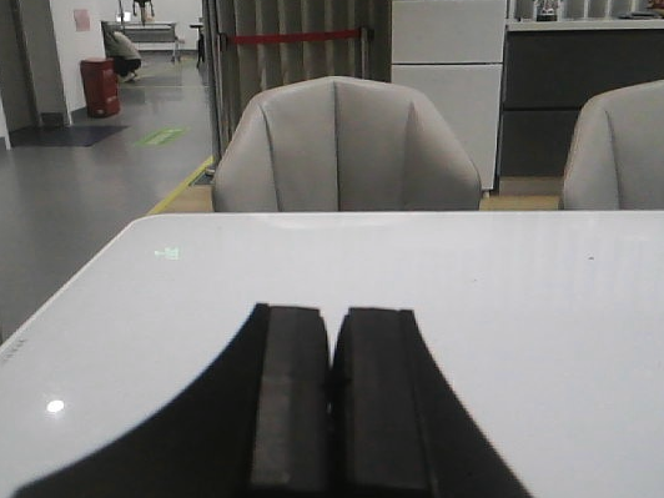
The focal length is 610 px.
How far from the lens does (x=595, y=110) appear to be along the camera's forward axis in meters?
1.083

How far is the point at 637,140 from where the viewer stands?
41.52 inches

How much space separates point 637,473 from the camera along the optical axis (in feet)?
1.370

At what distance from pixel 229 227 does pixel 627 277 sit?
1.740ft

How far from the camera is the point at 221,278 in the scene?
0.729 m

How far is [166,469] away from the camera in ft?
0.229

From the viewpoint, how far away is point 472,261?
2.505 ft

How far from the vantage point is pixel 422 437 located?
0.081 m

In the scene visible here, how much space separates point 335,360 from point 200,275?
65.4 cm

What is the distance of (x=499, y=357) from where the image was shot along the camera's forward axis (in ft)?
1.822

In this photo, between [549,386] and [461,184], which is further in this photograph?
[461,184]

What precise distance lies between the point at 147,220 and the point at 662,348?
2.324 feet

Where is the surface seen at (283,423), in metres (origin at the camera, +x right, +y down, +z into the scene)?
(-0.006, 0.023, 0.083)

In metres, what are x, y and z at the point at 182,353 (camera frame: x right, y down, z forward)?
(-0.137, 0.096, 0.572)

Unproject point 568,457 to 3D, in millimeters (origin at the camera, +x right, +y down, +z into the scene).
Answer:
(163, 143, 433)

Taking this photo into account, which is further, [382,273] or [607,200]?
[607,200]

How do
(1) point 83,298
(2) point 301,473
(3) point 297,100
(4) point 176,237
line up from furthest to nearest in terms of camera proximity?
(3) point 297,100
(4) point 176,237
(1) point 83,298
(2) point 301,473

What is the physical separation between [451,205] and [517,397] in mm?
639

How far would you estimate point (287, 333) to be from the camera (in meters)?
0.105

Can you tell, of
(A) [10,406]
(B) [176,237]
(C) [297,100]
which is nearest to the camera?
(A) [10,406]

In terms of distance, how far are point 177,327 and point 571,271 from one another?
1.496 ft

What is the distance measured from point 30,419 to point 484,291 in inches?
17.95

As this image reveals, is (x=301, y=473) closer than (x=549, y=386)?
Yes
